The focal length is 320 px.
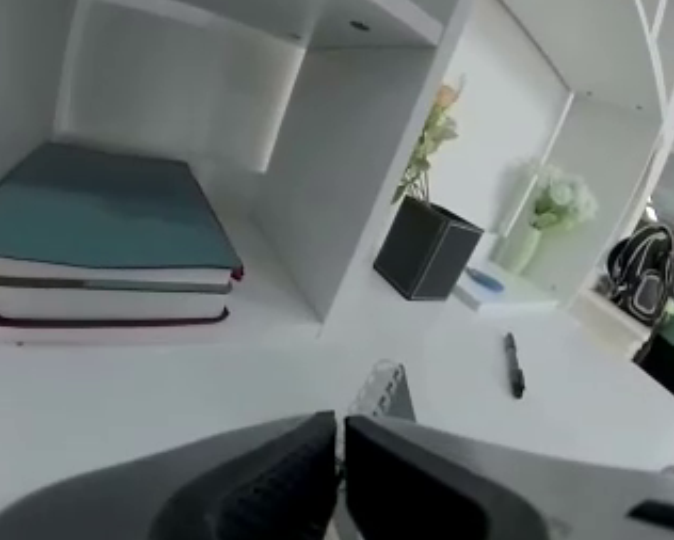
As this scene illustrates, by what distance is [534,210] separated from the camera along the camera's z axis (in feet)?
2.253

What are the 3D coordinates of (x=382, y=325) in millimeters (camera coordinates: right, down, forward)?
(49, 60, 341)

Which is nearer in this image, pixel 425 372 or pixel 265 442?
pixel 265 442

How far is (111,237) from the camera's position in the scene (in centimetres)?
15.9

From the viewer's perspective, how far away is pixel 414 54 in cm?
20.0

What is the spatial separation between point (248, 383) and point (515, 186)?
80.3 cm

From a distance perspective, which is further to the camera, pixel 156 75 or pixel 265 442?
pixel 156 75

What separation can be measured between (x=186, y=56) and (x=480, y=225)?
705mm

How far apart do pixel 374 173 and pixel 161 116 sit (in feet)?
0.881

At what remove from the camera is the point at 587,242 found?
0.653 metres

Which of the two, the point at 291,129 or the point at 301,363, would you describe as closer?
the point at 301,363

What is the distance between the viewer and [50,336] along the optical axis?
0.517ft

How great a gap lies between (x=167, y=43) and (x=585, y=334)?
0.880 m

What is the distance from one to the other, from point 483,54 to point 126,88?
568 millimetres

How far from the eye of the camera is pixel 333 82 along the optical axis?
286 millimetres

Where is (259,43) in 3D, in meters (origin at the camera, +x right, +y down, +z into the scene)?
(-0.093, -0.267, 0.326)

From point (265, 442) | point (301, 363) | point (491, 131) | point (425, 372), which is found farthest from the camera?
point (491, 131)

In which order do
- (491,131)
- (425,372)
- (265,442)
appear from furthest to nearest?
(491,131) → (425,372) → (265,442)

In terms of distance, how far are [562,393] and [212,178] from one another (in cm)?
51.6

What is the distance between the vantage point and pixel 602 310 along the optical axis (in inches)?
40.00

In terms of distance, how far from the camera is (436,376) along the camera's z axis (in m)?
0.288

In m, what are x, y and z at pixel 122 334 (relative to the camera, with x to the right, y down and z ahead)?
(-0.138, 0.042, 0.185)

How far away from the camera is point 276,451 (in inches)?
3.16
